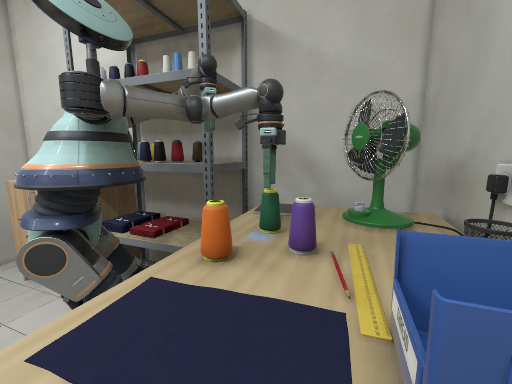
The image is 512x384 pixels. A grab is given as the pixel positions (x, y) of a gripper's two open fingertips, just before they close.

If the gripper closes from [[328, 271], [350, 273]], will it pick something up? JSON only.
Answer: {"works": true}

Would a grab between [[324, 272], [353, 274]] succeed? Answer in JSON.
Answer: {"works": true}

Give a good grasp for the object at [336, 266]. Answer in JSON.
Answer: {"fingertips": [[330, 271], [346, 272]]}

